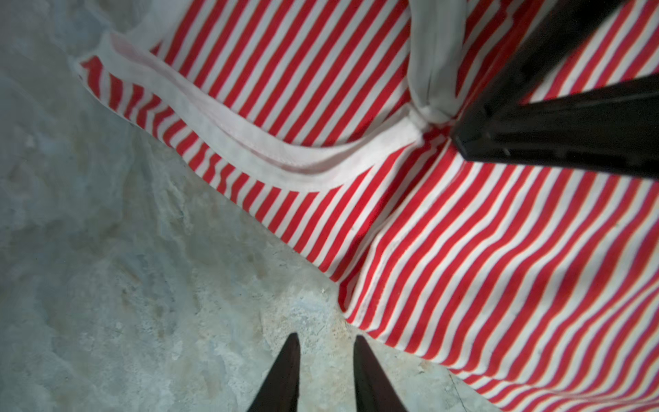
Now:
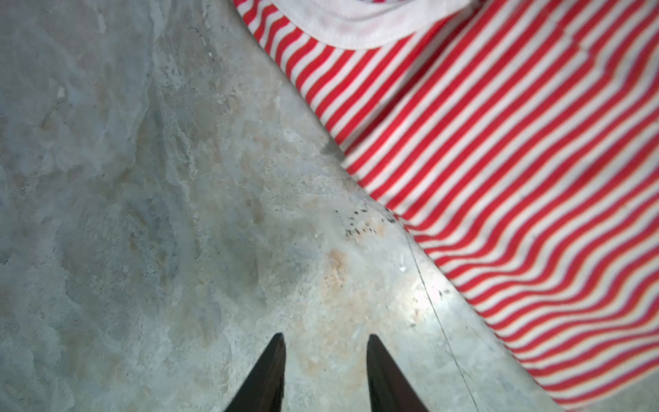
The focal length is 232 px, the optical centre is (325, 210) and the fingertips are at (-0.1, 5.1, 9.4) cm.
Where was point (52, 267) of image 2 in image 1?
[35, 325]
